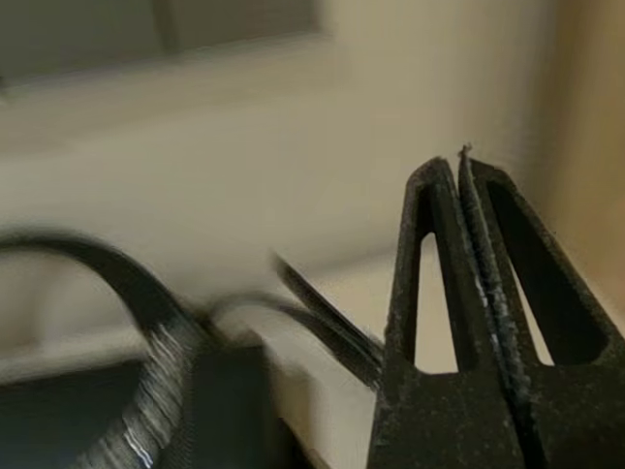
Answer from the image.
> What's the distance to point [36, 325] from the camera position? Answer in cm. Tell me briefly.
Point [36, 325] sits about 45.4 cm away.
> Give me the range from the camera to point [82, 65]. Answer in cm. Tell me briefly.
Approximately 33.6 cm.
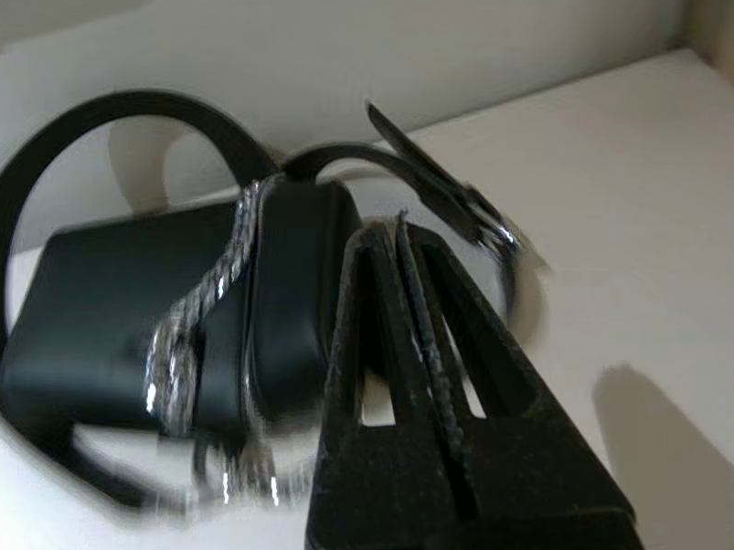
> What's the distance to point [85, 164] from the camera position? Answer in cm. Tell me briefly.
Point [85, 164] sits about 40.2 cm away.
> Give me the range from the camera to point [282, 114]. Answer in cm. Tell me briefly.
Approximately 39.8 cm.
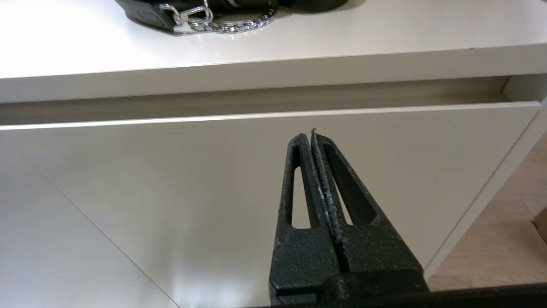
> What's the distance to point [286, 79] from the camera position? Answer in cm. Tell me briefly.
Point [286, 79] sits about 20.8 cm away.
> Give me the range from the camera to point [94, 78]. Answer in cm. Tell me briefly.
Approximately 20.7 cm.
